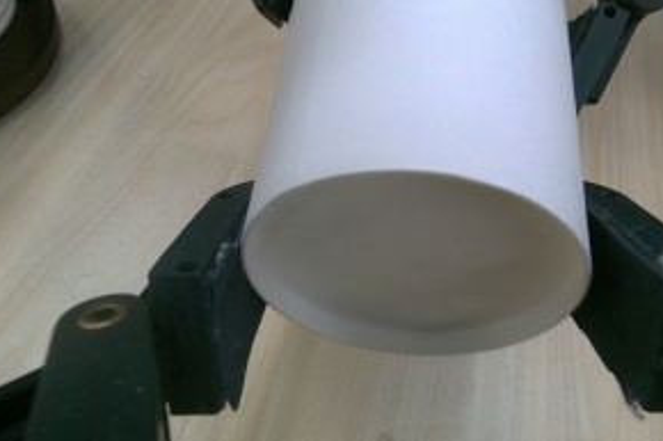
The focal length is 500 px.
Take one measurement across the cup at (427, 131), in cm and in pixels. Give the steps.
Real size ~ 4.8 cm
Endpoints: (270, 131), (577, 131)
Apparent size = 577 - 270 = 307 px
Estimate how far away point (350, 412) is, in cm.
15.5
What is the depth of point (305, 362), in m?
0.159
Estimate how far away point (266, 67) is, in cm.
21.8
